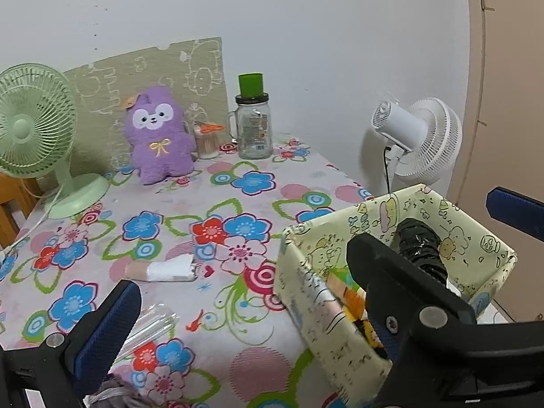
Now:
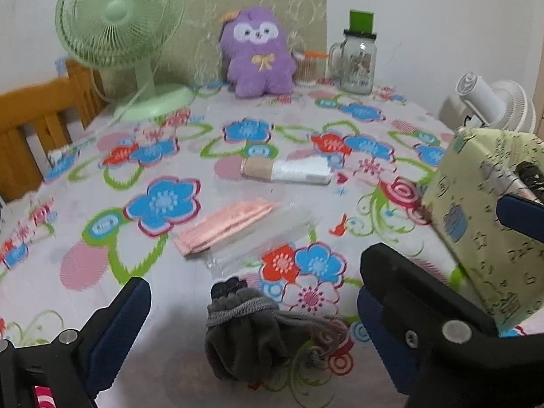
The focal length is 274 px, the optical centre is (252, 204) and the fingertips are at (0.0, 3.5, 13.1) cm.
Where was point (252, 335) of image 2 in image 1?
out of view
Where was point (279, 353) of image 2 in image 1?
out of view
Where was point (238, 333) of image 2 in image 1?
out of view
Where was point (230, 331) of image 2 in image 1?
out of view
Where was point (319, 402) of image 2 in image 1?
out of view
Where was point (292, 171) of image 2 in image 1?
[162, 273]
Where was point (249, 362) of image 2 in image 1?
out of view
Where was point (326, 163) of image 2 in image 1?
[192, 260]
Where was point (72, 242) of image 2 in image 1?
[17, 339]
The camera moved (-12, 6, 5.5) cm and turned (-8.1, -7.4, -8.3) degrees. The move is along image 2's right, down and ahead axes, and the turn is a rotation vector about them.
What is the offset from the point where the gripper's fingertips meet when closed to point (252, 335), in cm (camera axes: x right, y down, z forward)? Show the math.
Match in image 1: out of view, so can't triangulate
Depth ≈ 13.9 cm
Right of the camera ≈ 0.0 cm
Down from the camera ≈ 7.2 cm
Offset = (right, down, depth) − fingertips = (0.0, 7.2, 13.9) − (0.0, 3.5, 13.1) = (0.0, 3.7, 0.8) cm
Would the fingertips close on that exact spot? no
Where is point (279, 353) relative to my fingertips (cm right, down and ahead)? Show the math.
Match in image 1: out of view, so can't triangulate
Depth ≈ 13.6 cm
Right of the camera ≈ 1.5 cm
Down from the camera ≈ 8.3 cm
Offset = (right, down, depth) − fingertips = (1.5, 8.3, 13.6) − (0.0, 3.5, 13.1) = (1.5, 4.8, 0.5) cm
Would the fingertips close on that exact spot? no
